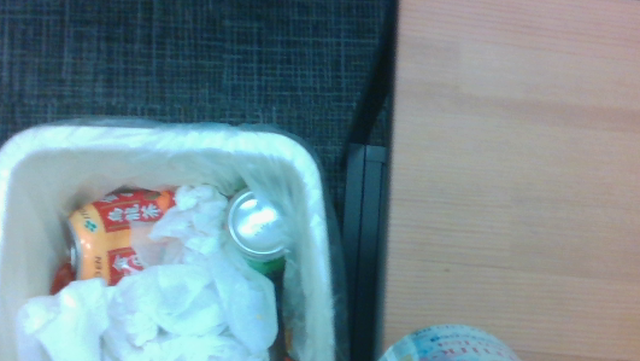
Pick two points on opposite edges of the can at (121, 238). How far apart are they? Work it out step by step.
True size ≈ 6.8 cm
Endpoints: (121, 190), (121, 278)
Apparent size = 278 - 190 = 88 px
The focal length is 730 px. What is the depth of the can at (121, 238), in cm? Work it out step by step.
Depth = focal length × true size / apparent size = 730 × 6.8 / 88 = 56.4 cm
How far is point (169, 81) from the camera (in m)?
0.834
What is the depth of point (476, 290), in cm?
41.5
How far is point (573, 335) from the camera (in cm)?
41.8
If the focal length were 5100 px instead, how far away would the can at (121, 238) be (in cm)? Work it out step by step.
Depth = focal length × true size / apparent size = 5100 × 6.8 / 88 = 394.1 cm
